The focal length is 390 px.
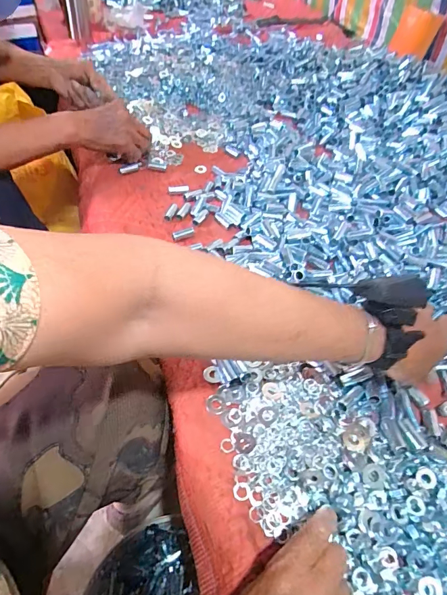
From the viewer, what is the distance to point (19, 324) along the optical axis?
192 mm

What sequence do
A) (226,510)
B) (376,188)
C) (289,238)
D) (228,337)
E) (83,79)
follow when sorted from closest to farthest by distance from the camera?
(228,337), (226,510), (289,238), (376,188), (83,79)

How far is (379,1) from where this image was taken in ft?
3.774

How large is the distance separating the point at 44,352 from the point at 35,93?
0.824 meters

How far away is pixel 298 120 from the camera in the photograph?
2.745ft

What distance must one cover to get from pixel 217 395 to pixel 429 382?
243 millimetres

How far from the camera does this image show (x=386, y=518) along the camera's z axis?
1.111 feet

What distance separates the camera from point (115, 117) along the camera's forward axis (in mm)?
653

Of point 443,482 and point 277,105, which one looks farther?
point 277,105

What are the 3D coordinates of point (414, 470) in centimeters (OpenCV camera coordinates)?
(18.1, 16.5, 37.5)

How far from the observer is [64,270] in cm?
21.4

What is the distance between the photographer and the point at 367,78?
33.53 inches

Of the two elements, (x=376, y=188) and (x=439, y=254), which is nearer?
(x=439, y=254)

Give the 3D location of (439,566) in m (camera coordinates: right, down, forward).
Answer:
(0.175, 0.219, 0.320)

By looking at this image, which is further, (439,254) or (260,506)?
(439,254)

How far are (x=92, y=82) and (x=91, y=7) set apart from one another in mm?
588

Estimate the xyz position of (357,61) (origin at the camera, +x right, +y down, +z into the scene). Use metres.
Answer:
(0.294, -0.521, 0.874)

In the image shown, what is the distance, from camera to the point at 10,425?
37.5cm

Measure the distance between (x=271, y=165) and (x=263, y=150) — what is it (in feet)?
0.191

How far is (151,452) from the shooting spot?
1.462 ft

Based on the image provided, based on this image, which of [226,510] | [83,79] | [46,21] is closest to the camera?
[226,510]

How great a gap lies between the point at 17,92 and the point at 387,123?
0.765 m

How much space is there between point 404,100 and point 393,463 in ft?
2.473
